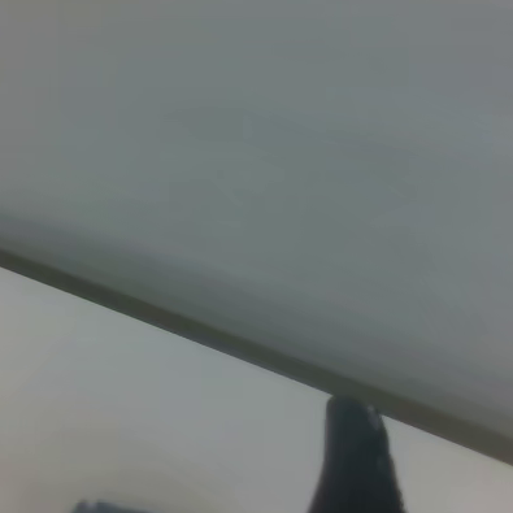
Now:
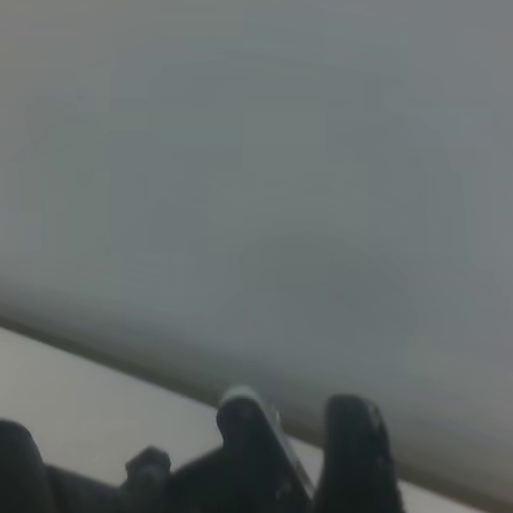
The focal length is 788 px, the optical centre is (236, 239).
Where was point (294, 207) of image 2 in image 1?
[204, 95]
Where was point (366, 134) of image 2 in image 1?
[284, 7]
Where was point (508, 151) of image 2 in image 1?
[446, 30]
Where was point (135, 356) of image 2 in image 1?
[44, 258]
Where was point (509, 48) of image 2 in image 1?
out of view
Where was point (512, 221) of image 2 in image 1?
[447, 115]
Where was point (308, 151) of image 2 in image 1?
[218, 27]
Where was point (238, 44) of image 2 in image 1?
out of view
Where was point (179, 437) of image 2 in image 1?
[87, 346]
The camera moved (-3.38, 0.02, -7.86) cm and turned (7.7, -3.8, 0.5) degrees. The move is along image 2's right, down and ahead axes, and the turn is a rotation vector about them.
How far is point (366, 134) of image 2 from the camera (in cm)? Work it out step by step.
Match in image 1: (284, 7)
Lens distortion: small
With the camera's turn undone = (284, 7) rotated by (-7.7, 3.8, -0.5) degrees = (333, 117)
Shift in x = 333 - 366 = -33 px
Pixels from centre = 333 - 236 = 97 px
Depth = (focal length × move right - pixels from centre × move ahead) / shift = (788 × (-3.38) - 97 × (-7.86)) / (-33) = (-2663.44 - (-762.42)) / (-33) = -1901.02 / (-33) = 57.6 cm
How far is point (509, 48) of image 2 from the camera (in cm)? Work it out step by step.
Match in image 1: out of view, so can't triangulate
Depth by eye ≈ 48.0 cm
